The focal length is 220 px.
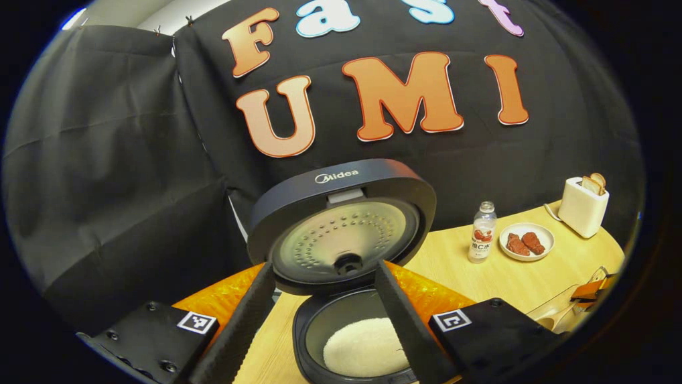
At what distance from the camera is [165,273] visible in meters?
0.491

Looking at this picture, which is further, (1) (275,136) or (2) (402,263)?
(1) (275,136)

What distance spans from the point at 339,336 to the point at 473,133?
0.757 metres

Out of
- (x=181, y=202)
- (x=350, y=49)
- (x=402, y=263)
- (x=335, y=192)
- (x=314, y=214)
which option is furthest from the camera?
(x=181, y=202)

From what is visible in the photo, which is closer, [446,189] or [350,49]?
[350,49]

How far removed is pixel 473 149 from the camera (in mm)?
632

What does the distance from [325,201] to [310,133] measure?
2.037 feet

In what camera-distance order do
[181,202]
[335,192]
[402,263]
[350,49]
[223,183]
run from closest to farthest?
1. [335,192]
2. [402,263]
3. [350,49]
4. [181,202]
5. [223,183]

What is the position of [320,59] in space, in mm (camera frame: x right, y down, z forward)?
(-59, -521, 612)

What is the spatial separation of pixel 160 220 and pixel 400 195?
0.755 metres

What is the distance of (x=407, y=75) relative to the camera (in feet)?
1.888

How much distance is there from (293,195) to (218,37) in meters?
1.056

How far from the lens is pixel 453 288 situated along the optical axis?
45.2 cm

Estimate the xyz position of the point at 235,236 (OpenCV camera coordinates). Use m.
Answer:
(-0.535, 0.266, 0.982)

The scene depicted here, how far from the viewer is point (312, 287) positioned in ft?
1.057

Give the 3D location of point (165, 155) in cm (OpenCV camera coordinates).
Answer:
(-67.0, -15.4, 61.0)

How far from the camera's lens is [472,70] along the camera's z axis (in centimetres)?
51.3

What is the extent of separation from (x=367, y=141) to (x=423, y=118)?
0.212m

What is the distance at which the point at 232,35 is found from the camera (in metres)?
0.607

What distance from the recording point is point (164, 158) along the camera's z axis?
602 mm

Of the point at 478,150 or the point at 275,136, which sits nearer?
the point at 478,150

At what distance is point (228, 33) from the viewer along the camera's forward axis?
60.0cm

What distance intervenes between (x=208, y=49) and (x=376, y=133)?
3.017 ft
